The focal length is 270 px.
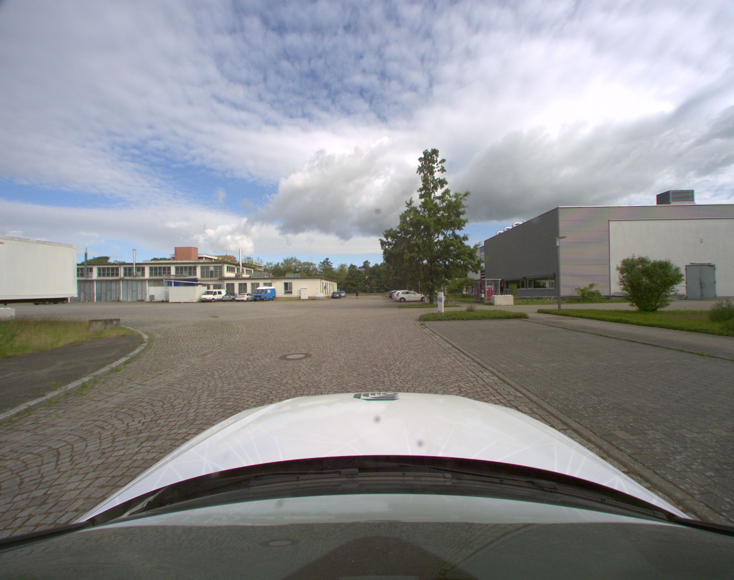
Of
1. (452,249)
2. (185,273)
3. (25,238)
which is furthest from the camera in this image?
(185,273)

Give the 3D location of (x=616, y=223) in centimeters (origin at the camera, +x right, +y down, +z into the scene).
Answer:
(2214, -583, 2492)

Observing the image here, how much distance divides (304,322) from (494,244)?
109 ft

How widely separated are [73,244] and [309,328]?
39.8 feet

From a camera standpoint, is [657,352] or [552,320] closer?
[657,352]

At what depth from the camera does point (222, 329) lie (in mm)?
12178

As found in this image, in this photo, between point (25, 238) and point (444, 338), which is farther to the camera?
point (25, 238)

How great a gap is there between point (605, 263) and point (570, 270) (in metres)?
3.21

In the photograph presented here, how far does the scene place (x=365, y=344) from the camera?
7.76 meters

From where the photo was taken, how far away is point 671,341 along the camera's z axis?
6.83 meters

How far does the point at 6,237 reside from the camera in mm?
10614

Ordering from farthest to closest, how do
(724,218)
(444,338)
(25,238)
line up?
(724,218), (25,238), (444,338)

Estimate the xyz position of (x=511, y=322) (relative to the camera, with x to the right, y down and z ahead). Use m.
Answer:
(5.89, 1.41, 11.60)

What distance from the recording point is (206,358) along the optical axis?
21.6 ft

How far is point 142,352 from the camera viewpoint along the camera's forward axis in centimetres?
725

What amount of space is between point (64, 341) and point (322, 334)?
758cm

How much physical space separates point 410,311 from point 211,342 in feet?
40.8

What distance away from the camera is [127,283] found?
5286 cm

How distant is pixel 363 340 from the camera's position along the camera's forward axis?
845cm

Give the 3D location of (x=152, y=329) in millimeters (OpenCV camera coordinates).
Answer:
(-9728, 1814, 12169)

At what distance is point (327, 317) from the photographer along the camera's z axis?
16265 mm

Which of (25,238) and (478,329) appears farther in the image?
(25,238)

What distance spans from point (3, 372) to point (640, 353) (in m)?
12.9
